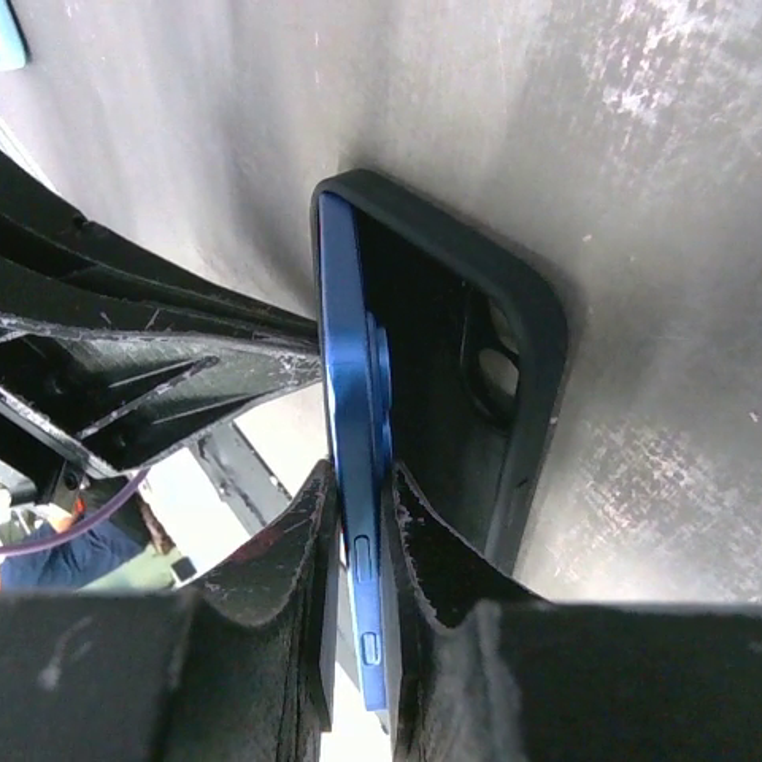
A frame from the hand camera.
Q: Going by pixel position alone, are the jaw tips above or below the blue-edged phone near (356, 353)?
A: below
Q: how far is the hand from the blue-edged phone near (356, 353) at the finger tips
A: ~4.1 cm
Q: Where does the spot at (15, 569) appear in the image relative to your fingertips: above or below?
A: below
